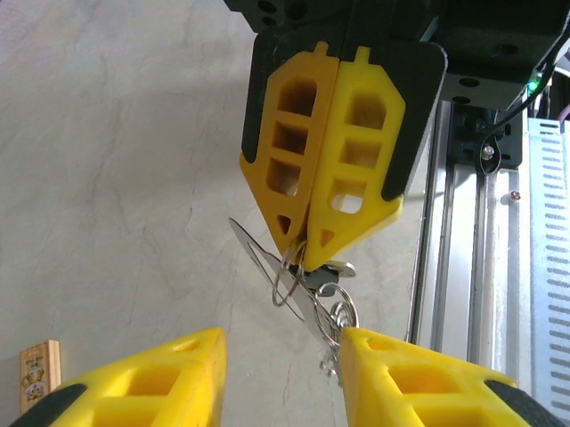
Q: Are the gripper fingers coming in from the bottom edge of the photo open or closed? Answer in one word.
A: Open
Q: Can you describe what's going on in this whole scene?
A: Two robot grippers with yellow fingers face each other over a pale grey, marbled surface. The one at the top pinches a bunch of shiny metal pieces and rings, while the one nearest the camera reaches in from the bottom edge. A small wooden piece sits at the lower left, and metal rails and a perforated panel run along the right side.
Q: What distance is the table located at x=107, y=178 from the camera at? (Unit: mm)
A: 408mm
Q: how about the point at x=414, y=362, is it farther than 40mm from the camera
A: yes
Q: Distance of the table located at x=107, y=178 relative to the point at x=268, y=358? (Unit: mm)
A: 275mm
